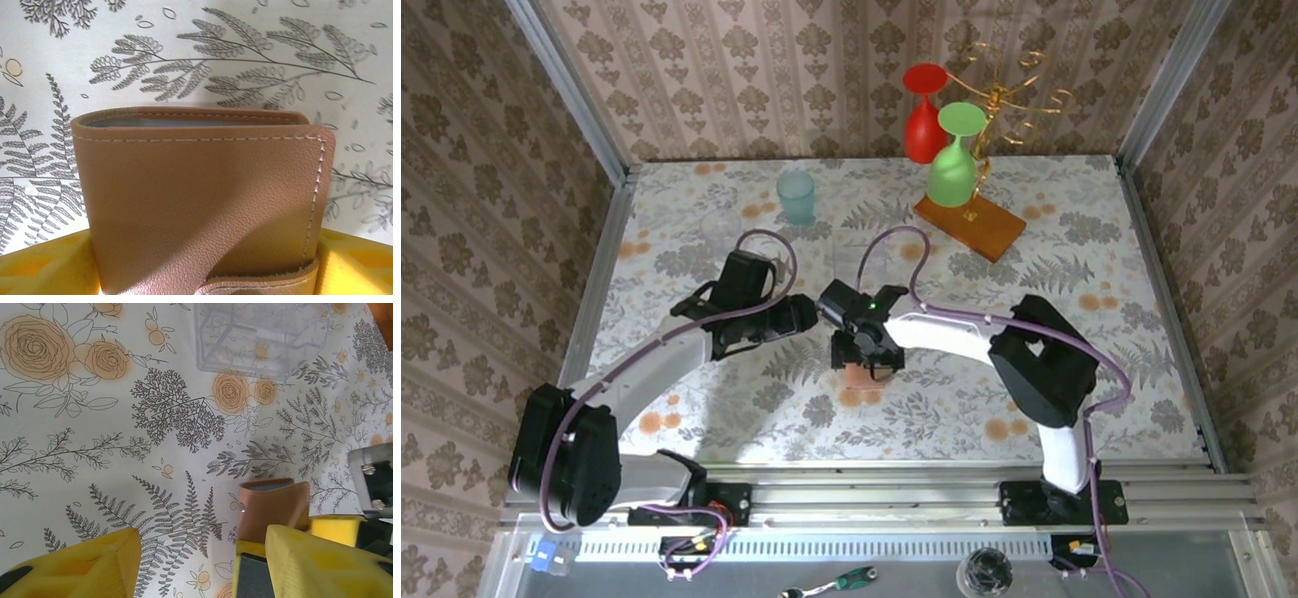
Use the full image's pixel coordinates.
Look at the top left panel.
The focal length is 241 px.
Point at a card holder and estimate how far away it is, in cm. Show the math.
Location: (202, 196)
Endpoints: (84, 201), (326, 201)
Span in the image = 326 - 84 = 242 px
Actual span ≈ 6.9 cm
Depth = focal length * actual span / span in the image = 241 * 6.9 / 242 = 6.9 cm
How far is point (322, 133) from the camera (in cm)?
5.9
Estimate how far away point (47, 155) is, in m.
0.11
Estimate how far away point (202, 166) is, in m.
0.06
